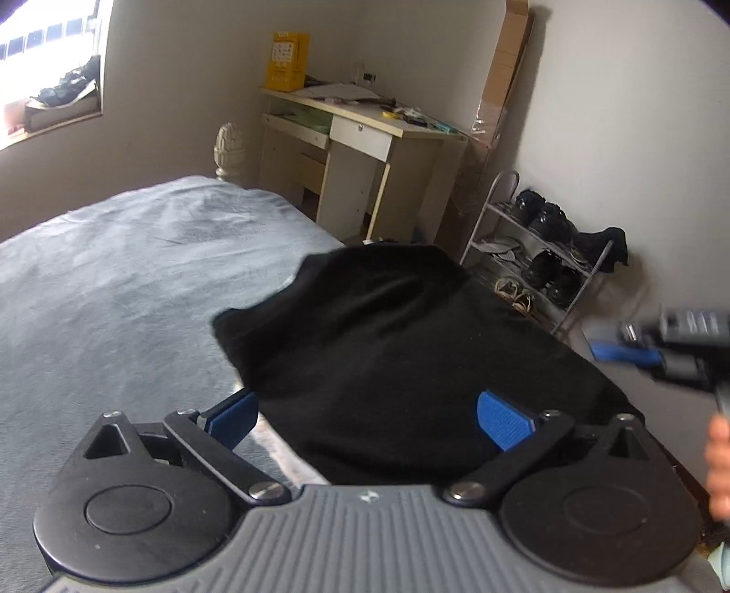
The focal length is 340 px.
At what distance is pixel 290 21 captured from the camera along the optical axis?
3.757 ft

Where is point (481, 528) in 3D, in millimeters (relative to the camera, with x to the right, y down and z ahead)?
(21, 39, 48)

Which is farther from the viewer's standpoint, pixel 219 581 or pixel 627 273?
pixel 627 273

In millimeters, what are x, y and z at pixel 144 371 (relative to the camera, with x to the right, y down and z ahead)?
(-272, 78, 351)

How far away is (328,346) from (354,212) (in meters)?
1.325

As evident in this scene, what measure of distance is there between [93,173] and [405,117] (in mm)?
1315

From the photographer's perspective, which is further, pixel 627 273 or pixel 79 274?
pixel 627 273

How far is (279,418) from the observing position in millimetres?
165

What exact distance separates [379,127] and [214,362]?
92.8cm

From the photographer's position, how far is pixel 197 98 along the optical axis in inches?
45.24

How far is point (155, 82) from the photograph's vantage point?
0.979 metres

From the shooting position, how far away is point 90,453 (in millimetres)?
63

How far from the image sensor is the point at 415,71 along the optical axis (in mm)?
1262

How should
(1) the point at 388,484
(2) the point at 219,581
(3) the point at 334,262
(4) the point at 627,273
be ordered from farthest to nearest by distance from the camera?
(4) the point at 627,273 → (3) the point at 334,262 → (1) the point at 388,484 → (2) the point at 219,581

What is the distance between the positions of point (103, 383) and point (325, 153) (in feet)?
4.798

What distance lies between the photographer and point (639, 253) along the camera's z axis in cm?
94.8

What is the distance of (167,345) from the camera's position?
38.8 cm

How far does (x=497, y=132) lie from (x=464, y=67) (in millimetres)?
334

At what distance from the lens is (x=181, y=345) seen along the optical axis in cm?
39.5

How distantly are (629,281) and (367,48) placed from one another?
63.63 inches

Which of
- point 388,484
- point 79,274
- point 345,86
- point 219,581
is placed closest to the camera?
point 219,581

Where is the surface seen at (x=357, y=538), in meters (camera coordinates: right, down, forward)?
(-0.001, 0.039, 0.048)

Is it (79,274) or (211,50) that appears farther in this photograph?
(211,50)
